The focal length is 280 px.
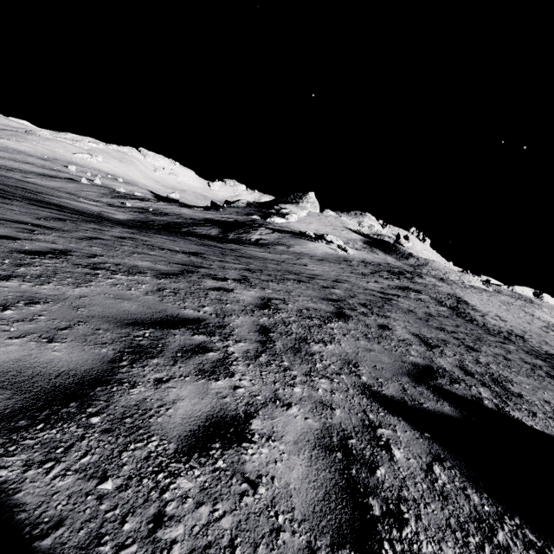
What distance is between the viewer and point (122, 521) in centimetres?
136

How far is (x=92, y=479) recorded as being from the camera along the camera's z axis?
1.50 m

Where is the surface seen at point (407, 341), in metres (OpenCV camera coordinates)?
(2.97, 1.47, 6.30)

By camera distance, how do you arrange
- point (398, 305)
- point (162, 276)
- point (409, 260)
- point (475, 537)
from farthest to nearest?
1. point (409, 260)
2. point (398, 305)
3. point (162, 276)
4. point (475, 537)

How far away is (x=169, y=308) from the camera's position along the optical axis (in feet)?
13.5

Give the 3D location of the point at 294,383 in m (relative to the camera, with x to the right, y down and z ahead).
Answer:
(0.20, 1.19, 3.11)

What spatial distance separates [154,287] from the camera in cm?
481

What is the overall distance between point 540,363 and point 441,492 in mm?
10058

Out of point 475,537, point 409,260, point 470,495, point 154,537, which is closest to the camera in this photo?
point 154,537

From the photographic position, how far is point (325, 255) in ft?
96.4

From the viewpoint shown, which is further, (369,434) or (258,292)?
(258,292)

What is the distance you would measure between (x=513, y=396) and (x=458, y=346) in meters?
2.84

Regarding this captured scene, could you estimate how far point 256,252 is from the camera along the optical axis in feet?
64.3

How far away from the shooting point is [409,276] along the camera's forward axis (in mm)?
28672

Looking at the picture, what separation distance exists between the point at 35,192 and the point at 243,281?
28749mm

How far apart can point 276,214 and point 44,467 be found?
217 feet

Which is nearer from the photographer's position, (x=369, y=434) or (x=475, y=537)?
(x=475, y=537)

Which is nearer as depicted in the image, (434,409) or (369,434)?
(369,434)

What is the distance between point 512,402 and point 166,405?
5325 millimetres

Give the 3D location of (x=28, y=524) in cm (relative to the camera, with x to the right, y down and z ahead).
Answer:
(-111, 111, 124)

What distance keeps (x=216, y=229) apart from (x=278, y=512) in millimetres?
33551

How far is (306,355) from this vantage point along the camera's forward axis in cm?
394

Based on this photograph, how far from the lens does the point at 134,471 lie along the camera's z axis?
1614mm
